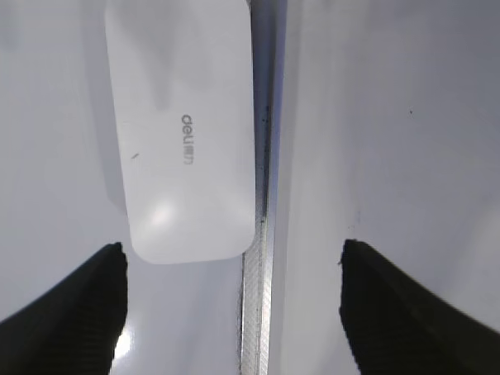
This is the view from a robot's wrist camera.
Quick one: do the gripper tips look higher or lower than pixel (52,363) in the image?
Higher
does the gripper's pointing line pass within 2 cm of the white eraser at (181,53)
No
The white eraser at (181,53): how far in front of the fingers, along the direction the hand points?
7.3 cm
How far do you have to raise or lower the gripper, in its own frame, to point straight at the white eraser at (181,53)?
5.3 cm up
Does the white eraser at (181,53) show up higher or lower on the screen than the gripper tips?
Higher
